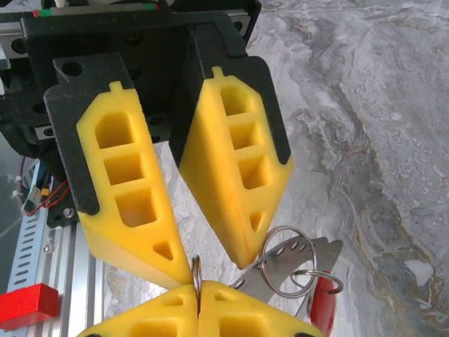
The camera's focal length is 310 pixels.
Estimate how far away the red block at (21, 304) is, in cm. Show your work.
Physical span ≈ 3.8 cm
Endpoints: (17, 290), (27, 325)
Span in the image = √((27 - 17)² + (325 - 290)²) = 36 px
Depth = focal length × physical span / span in the image = 310 × 3.8 / 36 = 32.7 cm
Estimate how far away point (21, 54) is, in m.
0.103
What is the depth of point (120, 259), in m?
0.091
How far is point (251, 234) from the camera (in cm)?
10.0
